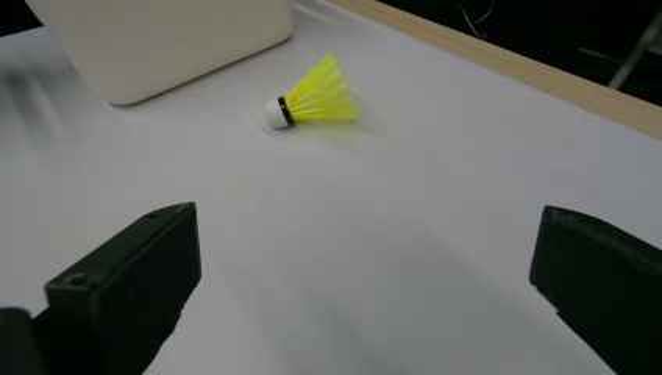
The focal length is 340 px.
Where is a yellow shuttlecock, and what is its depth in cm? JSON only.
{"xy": [317, 100], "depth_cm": 29.6}
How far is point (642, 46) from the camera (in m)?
1.19
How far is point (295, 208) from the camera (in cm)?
25.9
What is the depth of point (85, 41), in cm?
29.0
